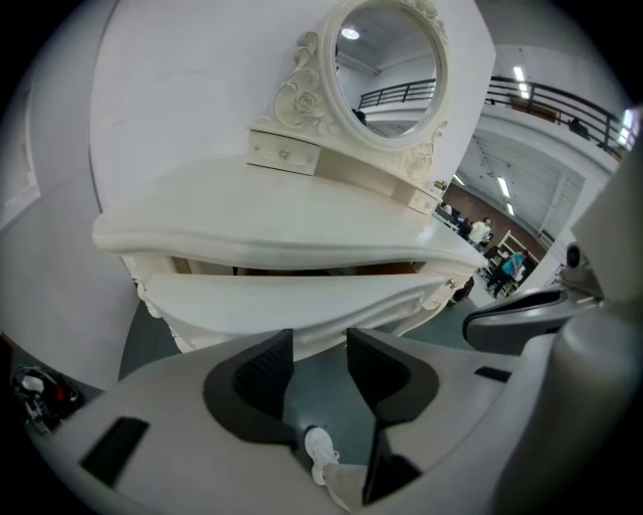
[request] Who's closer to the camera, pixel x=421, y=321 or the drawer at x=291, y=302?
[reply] the drawer at x=291, y=302
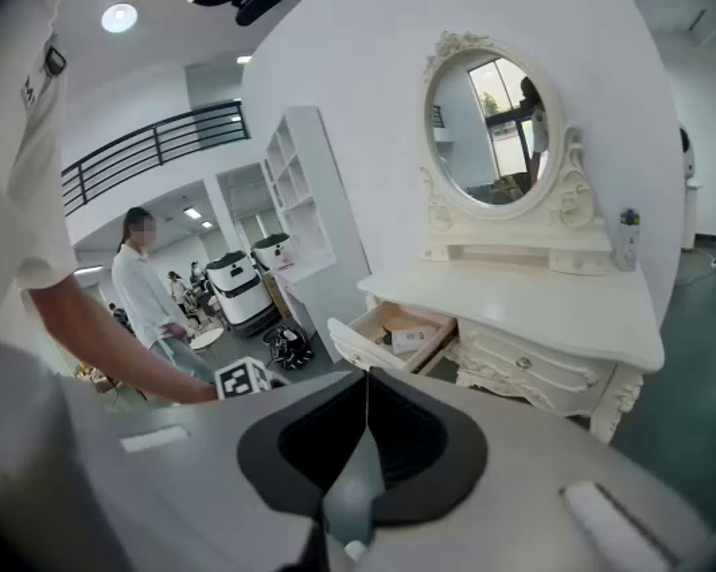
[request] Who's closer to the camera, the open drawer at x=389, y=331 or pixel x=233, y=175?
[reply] the open drawer at x=389, y=331
